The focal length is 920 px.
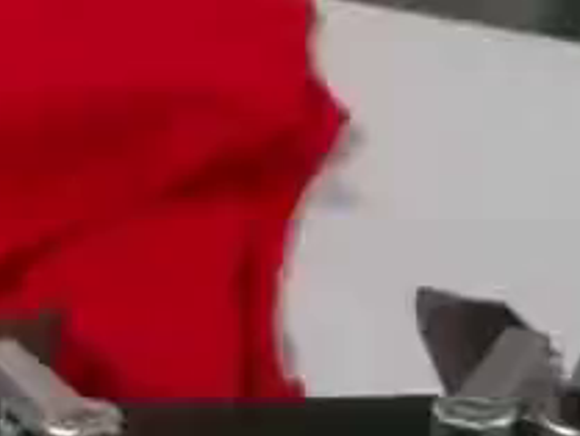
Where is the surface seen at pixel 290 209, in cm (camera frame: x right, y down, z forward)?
(-0.1, -0.3, 32.9)

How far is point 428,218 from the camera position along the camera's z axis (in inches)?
13.61

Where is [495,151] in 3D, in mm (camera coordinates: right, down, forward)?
(88, -29, 402)

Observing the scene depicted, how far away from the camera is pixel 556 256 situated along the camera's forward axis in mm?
339

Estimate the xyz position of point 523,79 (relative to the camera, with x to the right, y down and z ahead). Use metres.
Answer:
(0.119, -0.072, 0.475)

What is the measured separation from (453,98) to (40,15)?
0.671 ft

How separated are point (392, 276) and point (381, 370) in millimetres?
47

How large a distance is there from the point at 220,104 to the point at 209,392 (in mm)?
150

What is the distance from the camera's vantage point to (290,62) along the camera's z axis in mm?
432

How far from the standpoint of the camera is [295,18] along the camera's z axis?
1.594 ft

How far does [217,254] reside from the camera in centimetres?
29.2

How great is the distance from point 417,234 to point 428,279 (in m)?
0.026

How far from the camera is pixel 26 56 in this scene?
395mm

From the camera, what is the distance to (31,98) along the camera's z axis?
1.072ft

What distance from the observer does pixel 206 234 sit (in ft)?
0.986

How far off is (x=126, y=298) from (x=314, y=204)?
9.4 centimetres

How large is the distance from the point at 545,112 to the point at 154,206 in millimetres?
220

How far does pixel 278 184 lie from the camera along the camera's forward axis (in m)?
0.339
